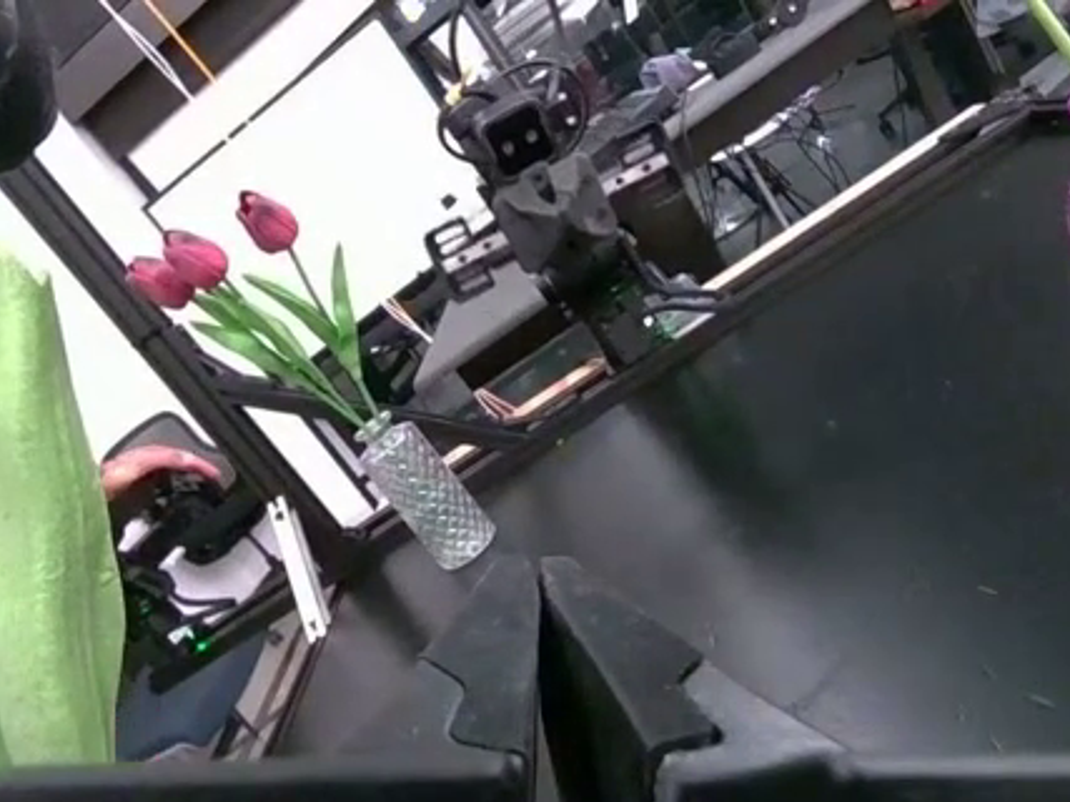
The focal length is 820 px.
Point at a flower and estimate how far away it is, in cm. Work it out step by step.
Location: (264, 214)
Edges: (240, 195), (291, 246)
Size in the image = sqrt((291 - 240)^2 + (246 - 195)^2) = 72 px
Real size ≈ 4.7 cm
Distance = focal length * real size / size in the image = 820 * 4.7 / 72 = 53.5 cm
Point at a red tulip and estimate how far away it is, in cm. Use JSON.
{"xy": [196, 259], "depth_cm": 53.5}
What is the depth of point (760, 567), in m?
0.411
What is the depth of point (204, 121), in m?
3.573
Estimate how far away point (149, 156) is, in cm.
363.7
